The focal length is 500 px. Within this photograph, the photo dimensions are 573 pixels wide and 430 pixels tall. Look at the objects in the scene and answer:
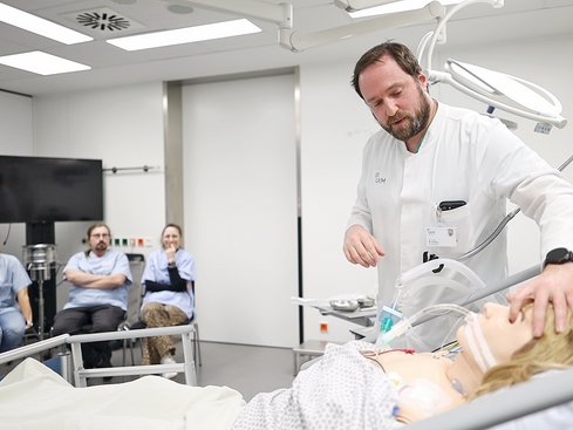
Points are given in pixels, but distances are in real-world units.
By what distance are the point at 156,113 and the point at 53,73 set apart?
90 centimetres

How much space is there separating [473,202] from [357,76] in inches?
20.4

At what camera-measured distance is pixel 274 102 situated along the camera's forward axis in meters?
4.42

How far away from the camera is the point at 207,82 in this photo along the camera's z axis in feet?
15.2

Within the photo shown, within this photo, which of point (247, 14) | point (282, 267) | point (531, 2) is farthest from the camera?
point (282, 267)

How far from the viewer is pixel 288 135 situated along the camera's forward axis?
4391mm

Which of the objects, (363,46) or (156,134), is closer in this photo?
(363,46)

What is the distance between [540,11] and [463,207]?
227cm

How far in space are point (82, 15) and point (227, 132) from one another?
5.77 feet

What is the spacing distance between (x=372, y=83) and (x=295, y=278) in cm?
310

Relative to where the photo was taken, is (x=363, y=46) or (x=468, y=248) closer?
(x=468, y=248)

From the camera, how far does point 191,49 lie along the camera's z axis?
3706mm

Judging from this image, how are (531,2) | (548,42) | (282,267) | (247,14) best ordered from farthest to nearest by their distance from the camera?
(282,267) → (548,42) → (531,2) → (247,14)

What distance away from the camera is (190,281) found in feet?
12.9

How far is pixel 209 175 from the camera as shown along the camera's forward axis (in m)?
4.69

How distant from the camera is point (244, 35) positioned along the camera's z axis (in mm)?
3402

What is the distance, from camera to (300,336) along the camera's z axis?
4264 millimetres

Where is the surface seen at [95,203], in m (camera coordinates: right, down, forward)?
(-1.79, -0.11, 4.71)

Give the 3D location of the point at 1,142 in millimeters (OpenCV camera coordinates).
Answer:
(-2773, -708, 4906)

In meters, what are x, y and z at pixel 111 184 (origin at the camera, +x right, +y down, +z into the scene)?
(-1.68, -0.29, 4.84)

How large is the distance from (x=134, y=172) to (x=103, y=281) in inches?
49.4

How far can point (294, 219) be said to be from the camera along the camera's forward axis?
4406 millimetres
